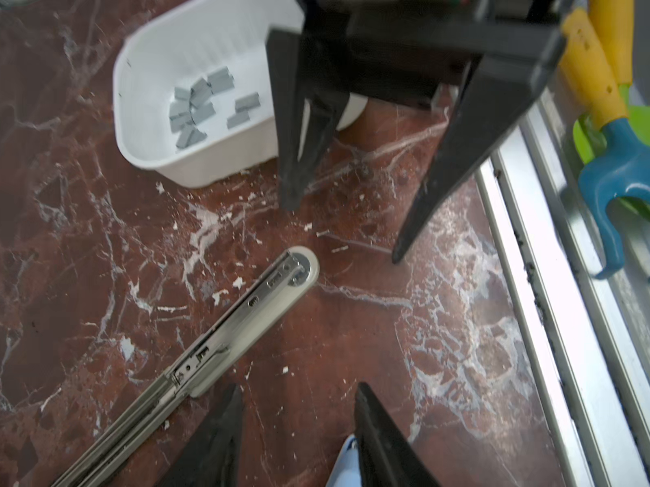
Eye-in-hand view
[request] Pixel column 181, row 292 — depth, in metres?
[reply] 0.253 m.
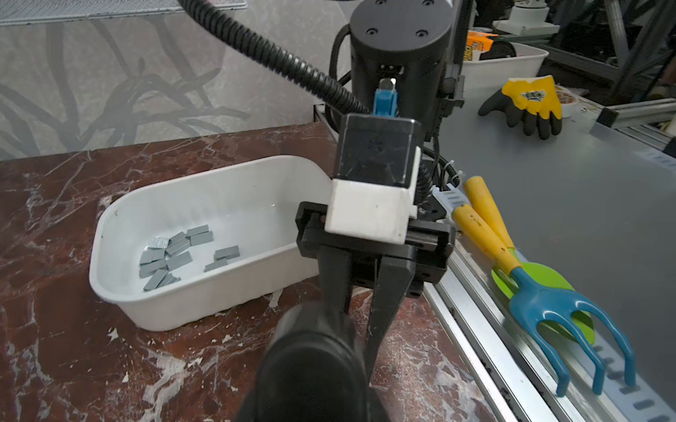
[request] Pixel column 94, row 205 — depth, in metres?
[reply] 0.419 m.
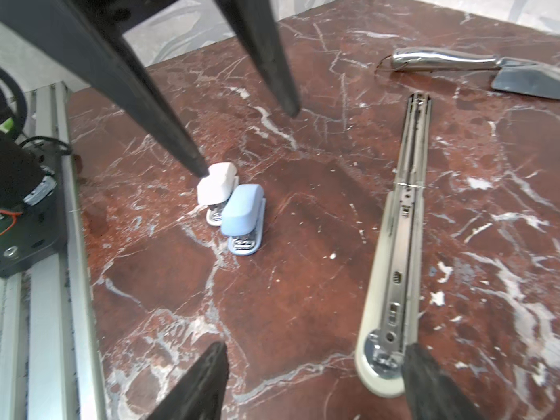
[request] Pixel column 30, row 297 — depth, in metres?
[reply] 0.264 m.
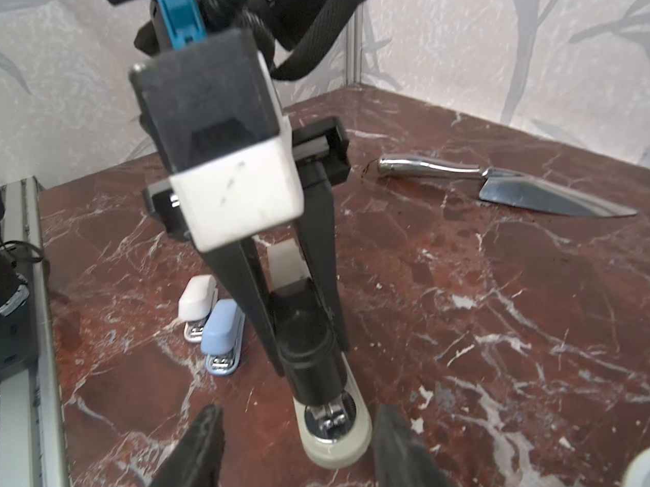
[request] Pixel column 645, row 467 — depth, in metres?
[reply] 0.186 m.
